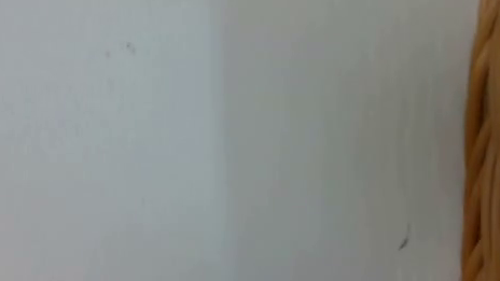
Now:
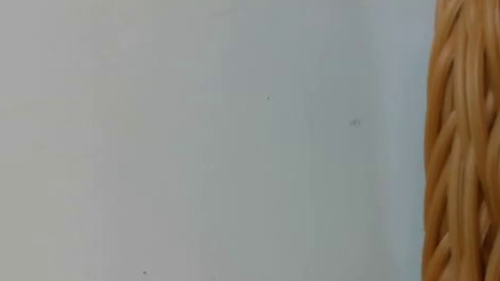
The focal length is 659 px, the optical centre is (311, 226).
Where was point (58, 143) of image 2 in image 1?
out of view
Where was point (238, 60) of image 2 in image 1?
out of view
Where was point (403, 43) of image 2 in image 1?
out of view
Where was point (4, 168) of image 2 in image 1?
out of view
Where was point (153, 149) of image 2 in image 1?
out of view
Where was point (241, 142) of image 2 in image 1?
out of view
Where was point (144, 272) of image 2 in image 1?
out of view
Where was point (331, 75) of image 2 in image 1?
out of view
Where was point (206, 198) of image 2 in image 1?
out of view
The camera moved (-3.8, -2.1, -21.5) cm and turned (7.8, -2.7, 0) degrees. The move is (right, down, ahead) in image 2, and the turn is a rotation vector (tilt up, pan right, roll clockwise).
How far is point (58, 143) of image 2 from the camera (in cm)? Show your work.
Same point in image 1: out of view, so can't triangulate
Depth by eye ≈ 24.7 cm
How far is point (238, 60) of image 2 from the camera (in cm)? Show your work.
Same point in image 1: out of view, so can't triangulate
Depth by eye ≈ 28.3 cm
